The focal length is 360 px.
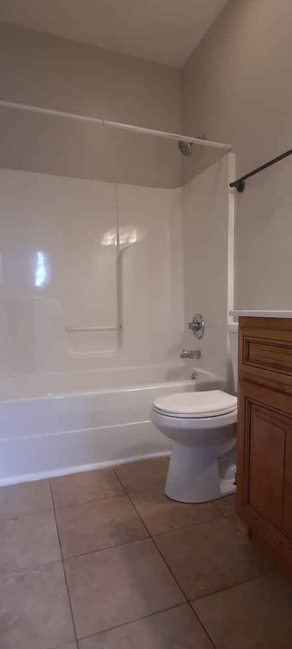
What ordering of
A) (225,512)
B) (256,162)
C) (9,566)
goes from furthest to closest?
(256,162)
(225,512)
(9,566)

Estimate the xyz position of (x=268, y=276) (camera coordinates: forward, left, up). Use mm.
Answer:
(1785, -618, 239)

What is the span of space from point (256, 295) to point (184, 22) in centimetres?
176

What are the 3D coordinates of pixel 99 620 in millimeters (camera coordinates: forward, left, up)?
(984, 132, -852)

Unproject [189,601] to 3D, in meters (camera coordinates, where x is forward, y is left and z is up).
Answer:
(1.03, -0.13, -0.84)

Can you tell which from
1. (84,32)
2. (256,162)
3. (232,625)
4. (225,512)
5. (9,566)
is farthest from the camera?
(84,32)

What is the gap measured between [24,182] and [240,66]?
1.46 meters

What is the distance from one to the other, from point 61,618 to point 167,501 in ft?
2.26

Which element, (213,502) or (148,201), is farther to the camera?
(148,201)

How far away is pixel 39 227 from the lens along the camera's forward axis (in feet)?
8.21

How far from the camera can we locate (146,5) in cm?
217

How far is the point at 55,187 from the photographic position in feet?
8.31

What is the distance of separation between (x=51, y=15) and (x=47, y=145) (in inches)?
27.1

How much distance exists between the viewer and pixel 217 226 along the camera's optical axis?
2211 mm

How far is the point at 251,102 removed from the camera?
1.91 meters

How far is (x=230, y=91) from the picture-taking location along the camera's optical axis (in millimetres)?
2104

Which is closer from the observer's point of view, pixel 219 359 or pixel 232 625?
pixel 232 625

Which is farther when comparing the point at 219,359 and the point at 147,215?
the point at 147,215

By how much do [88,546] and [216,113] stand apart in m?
2.44

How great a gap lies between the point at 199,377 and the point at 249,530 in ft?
3.64

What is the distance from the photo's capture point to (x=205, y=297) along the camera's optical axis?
239 centimetres

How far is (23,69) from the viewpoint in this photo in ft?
7.86

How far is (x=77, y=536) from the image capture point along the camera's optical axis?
1.37 metres
